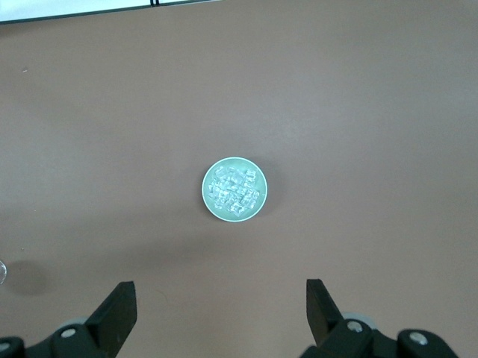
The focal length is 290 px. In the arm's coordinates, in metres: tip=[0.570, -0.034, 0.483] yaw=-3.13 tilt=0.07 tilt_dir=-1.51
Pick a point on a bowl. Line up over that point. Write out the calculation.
Bowl: pixel (212, 207)
Going straight down, the gripper lands at: (234, 197)
Gap right in the image ≈ -0.046 m
Gap up in the image ≈ -0.019 m
Image right, in the arm's axes = (cos(yaw), sin(yaw)) = (cos(-3.13), sin(-3.13)) = (-1.000, -0.012)
Image up, in the arm's axes = (-sin(yaw), cos(yaw)) = (0.012, -1.000)
Move = gap right * image right + gap up * image up = -0.046 * (-1.000, -0.012) + (-0.019) * (0.012, -1.000) = (0.046, 0.020) m
Target = tip + move = (0.570, -0.034) + (0.046, 0.020) = (0.616, -0.014) m
Distance to move = sqrt(0.046^2 + 0.020^2) = 0.050 m
Lined up before the move (within 0.02 m)? 0.050 >= 0.02, so no
